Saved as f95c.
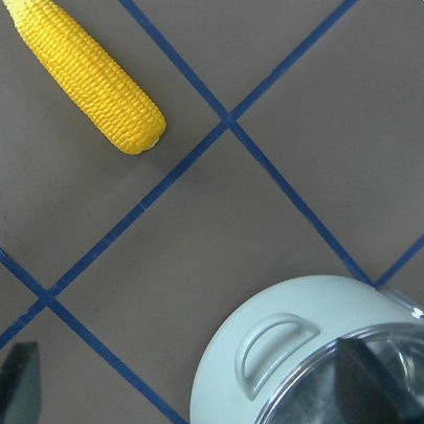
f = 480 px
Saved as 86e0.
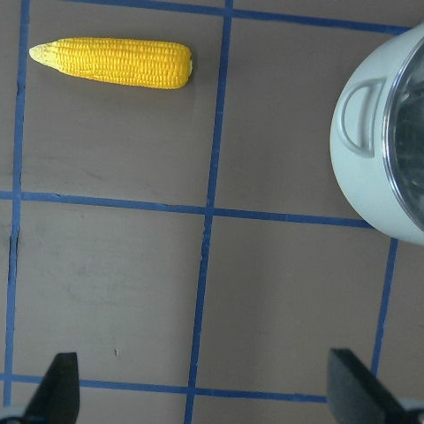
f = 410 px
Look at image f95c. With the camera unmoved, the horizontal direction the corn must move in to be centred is right.
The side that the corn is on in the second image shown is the left.
